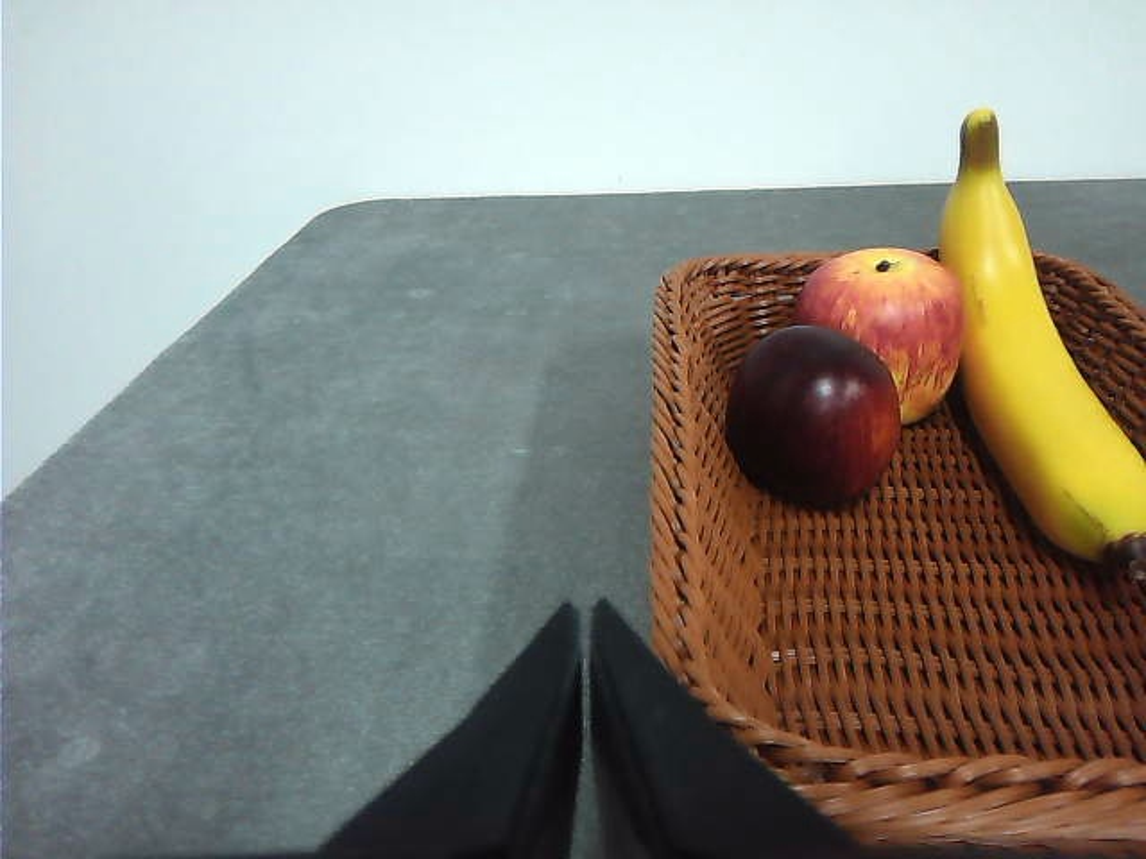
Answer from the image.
**Question:** In standard pixel coordinates, does the dark purple-red fruit at x=813, y=401 have a smaller x-coordinate than the banana?
**Answer:** yes

**Question:** If the banana were pushed directly away from the red-yellow apple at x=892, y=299, would it move to the left or right in the image?
**Answer:** right

**Question:** Would a line sliding down from the top of the photo reach the banana before the red-yellow apple?
**Answer:** no

